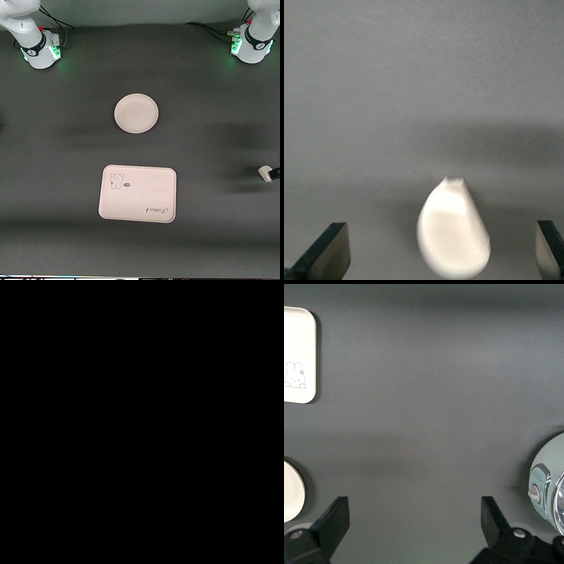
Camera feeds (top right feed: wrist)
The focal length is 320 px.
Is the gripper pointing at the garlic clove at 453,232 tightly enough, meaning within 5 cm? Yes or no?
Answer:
yes
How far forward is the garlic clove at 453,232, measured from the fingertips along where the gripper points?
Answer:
roughly 3 in
